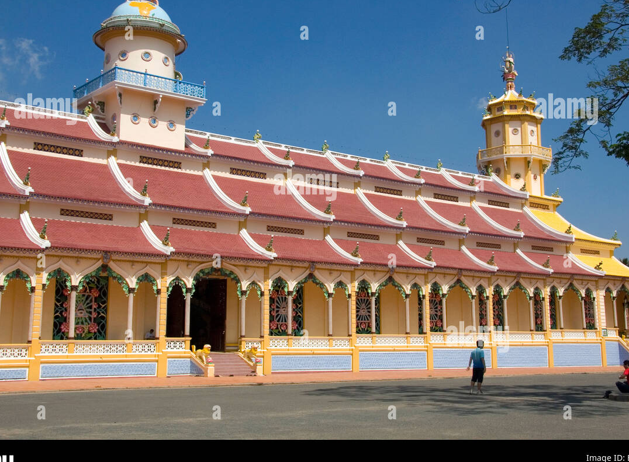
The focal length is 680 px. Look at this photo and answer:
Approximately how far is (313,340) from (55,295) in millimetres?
10230

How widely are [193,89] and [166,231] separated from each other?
25.2 feet

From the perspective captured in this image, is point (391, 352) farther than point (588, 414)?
Yes

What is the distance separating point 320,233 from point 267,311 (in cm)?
569

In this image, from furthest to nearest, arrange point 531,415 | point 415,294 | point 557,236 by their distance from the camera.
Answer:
1. point 557,236
2. point 415,294
3. point 531,415

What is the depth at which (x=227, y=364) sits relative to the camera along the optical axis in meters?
25.4

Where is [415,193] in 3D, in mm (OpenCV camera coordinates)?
(5790, -2174, 38914)

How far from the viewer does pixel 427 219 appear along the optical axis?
36364mm

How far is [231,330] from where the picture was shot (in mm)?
28673

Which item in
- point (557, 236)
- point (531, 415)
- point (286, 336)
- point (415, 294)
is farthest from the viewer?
point (557, 236)

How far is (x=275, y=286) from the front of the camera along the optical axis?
95.1 ft

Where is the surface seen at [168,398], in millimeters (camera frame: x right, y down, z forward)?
(-3631, 4142, 16945)

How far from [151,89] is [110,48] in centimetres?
326

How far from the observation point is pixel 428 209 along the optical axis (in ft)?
124

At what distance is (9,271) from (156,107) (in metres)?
11.0

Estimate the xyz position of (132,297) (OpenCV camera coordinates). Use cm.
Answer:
(-654, 237, 2442)

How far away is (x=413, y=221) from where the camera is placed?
35167 millimetres

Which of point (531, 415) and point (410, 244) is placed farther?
point (410, 244)

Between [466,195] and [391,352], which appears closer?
[391,352]

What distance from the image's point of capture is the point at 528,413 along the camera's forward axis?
1350cm

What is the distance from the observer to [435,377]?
27582 mm

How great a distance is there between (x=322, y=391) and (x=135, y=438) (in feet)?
33.7

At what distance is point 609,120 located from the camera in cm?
1761
